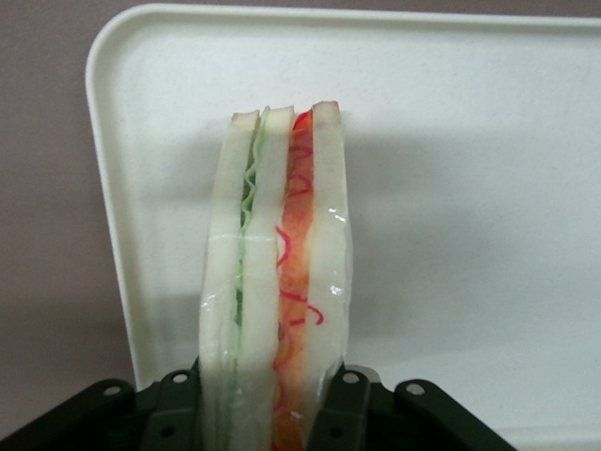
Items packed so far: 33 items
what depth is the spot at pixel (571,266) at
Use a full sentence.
Looking through the camera, the spot at pixel (571,266) is about 21.3cm away.
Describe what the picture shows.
A black gripper holds a plastic-wrapped sandwich with green and reddish-orange fillings over a white tray.
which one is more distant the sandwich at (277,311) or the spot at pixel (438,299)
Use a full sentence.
Comparing the spot at pixel (438,299) and the sandwich at (277,311), the more distant object is the spot at pixel (438,299).
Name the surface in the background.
A white tray on a brownish surface
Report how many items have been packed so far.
33 items have been packed so far.
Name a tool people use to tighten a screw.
A screwdriver
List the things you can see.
A wrapped sandwich, a white tray and the black fingers of a gripper.
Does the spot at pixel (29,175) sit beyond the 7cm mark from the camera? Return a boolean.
true
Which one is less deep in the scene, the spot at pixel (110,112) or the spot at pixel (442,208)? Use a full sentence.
Of the two, the spot at pixel (110,112) and the spot at pixel (442,208), the one nearest the camera is the spot at pixel (110,112).
